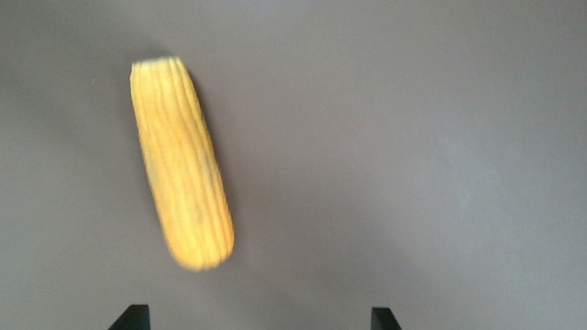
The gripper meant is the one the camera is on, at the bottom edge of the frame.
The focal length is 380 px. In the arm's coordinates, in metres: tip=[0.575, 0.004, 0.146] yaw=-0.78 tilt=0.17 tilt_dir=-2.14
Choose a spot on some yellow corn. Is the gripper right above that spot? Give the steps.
Yellow corn: pixel (175, 141)
Spot straight below the gripper: (266, 200)
Gap right in the picture ≈ -0.060 m
Gap up in the picture ≈ 0.058 m
Picture right, in the arm's axes = (cos(yaw), sin(yaw)) = (cos(-0.78), sin(-0.78)) = (0.711, -0.703)
Picture up, in the arm's axes = (-sin(yaw), cos(yaw)) = (0.703, 0.711)
Move = gap right · picture right + gap up · picture up = -0.060 · (0.711, -0.703) + 0.058 · (0.703, 0.711) = (-0.002, 0.083) m
Goal = tip + move = (0.575, 0.004) + (-0.002, 0.083) = (0.573, 0.087) m
Length of the move = √((-0.002)² + 0.083²) = 0.083 m
Lined up (within 0.02 m)? 0.083 ≥ 0.02, so no
